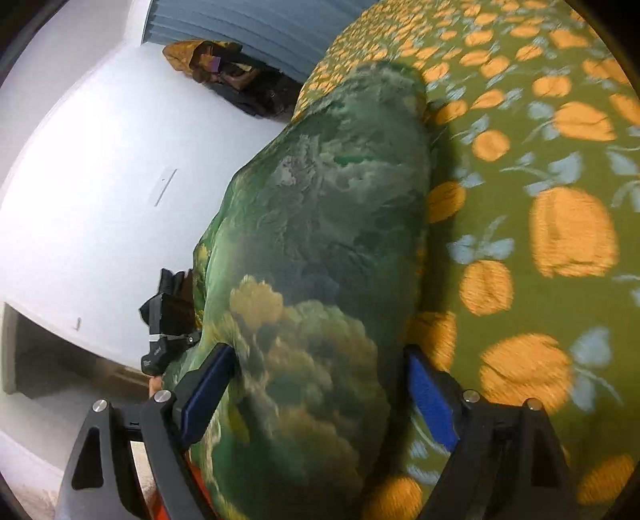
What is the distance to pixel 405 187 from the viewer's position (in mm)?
103

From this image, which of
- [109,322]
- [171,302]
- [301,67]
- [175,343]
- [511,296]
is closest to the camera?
[511,296]

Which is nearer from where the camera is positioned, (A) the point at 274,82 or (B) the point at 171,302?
(B) the point at 171,302

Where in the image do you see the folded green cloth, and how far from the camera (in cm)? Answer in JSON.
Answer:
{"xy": [328, 224], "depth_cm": 10.0}

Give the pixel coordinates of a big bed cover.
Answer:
[560,168]

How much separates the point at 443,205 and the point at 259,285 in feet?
0.374

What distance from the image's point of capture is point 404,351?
0.104m

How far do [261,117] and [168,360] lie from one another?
2.364m

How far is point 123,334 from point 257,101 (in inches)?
83.55

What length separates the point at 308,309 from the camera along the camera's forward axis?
0.300 feet

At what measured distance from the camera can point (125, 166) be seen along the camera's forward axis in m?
1.275

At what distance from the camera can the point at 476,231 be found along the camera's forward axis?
10.5 centimetres

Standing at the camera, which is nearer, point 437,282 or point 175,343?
point 437,282

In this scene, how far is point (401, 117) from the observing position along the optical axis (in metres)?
0.114

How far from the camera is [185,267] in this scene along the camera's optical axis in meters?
1.546

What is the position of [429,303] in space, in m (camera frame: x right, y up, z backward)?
(0.058, -0.014, -0.116)

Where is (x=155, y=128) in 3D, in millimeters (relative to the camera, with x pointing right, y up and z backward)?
(-1286, 1194, -1394)

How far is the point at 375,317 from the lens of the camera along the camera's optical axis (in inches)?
3.59
